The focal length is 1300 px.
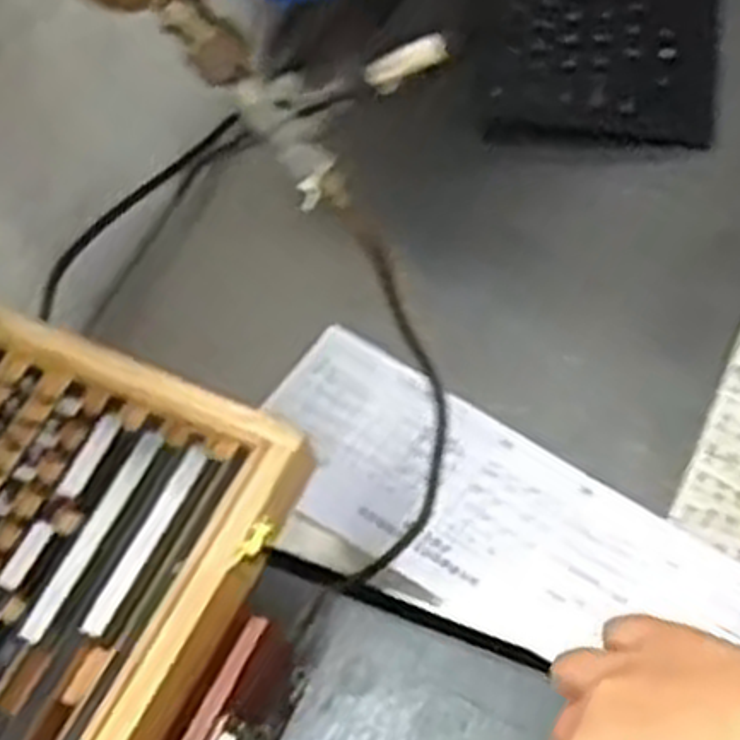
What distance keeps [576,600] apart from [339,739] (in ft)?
0.46

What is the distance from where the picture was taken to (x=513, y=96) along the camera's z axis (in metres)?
0.80

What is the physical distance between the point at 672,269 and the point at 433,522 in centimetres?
22.1

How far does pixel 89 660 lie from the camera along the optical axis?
0.53 meters

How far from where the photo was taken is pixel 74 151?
70.3 cm

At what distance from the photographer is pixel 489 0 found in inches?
33.36

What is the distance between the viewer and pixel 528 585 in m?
0.65

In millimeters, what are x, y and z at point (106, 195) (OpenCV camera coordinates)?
(-139, -92, 726)

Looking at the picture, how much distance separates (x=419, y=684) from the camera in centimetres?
58.9

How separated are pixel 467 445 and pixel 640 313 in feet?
0.46

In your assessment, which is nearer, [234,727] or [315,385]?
[234,727]

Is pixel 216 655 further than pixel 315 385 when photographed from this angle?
No

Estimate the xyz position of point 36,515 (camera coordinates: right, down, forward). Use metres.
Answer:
(-0.139, 0.062, 0.560)

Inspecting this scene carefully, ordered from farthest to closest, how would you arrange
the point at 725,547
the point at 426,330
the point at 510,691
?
the point at 426,330
the point at 725,547
the point at 510,691

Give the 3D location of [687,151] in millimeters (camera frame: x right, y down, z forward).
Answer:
(192, -132, 784)

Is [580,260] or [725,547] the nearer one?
[725,547]

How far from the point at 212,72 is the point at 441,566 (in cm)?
31.4

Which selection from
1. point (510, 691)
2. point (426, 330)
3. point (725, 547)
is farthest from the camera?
point (426, 330)

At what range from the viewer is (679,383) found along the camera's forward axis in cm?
72.8

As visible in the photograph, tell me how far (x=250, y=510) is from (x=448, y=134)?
0.33 m

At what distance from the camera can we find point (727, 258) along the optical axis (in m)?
0.76

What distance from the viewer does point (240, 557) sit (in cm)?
54.2

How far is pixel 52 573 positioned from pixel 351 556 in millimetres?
173
